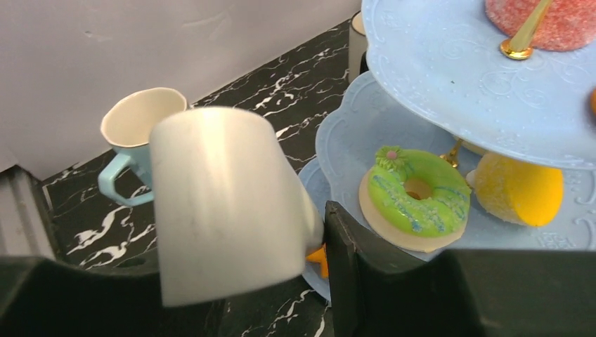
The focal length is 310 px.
If you measured from the camera, would the point at x=158, y=272 or the point at x=319, y=295 be closer?
point at x=158, y=272

If you measured from the camera, would the point at x=536, y=26 or the point at x=153, y=233 be closer?
point at x=536, y=26

If you measured from the camera, would the point at x=264, y=74 or the point at x=214, y=185 be closer?
point at x=214, y=185

